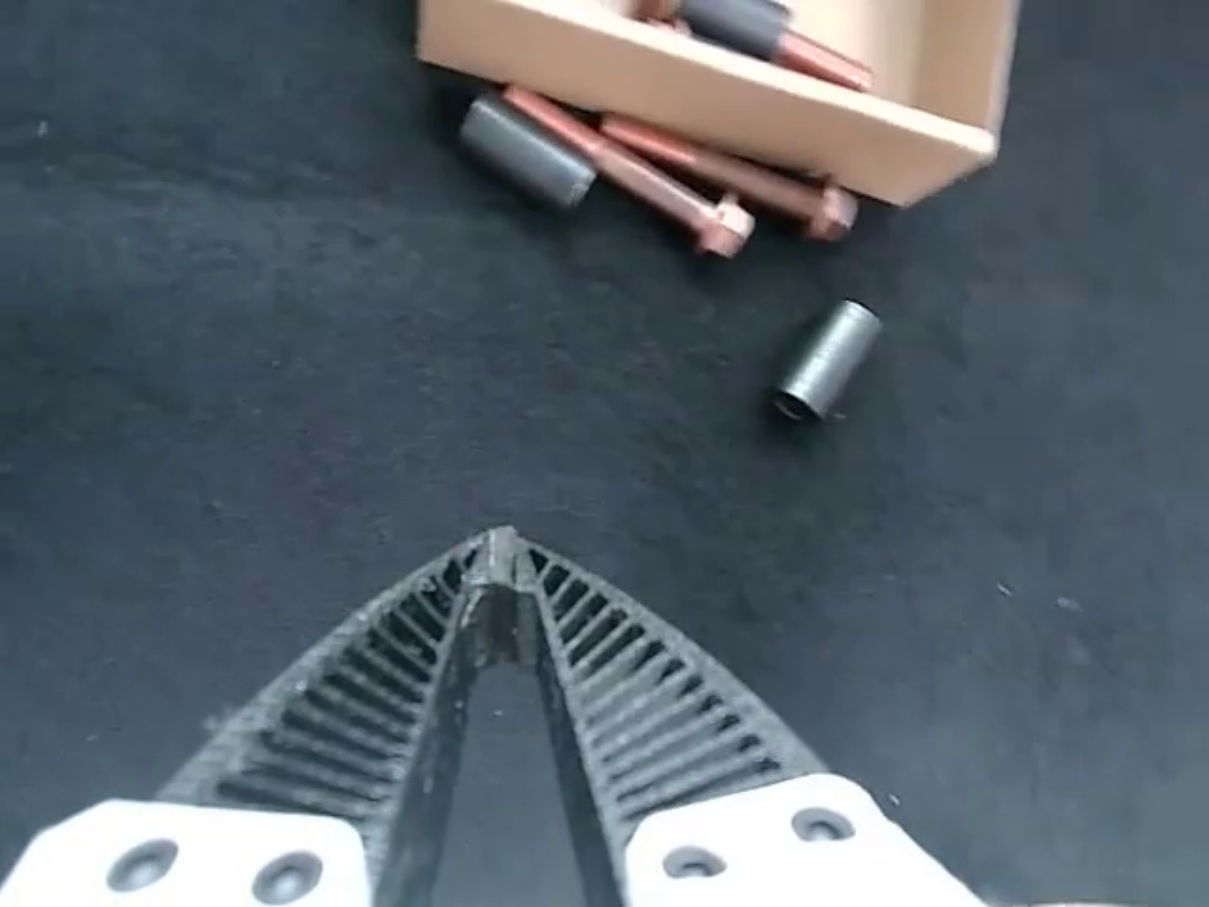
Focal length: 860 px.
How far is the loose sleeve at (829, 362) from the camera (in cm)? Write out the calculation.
Real size ≈ 1.6 cm
Edge pixels: (803, 346), (851, 377)
Apparent size = √((851 - 803)² + (377 - 346)²) = 57 px
Depth = focal length · real size / apparent size = 860 · 1.6 / 57 = 24.1 cm
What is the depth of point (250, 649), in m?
0.20
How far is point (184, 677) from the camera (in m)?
0.20
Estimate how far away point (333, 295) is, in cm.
21.5
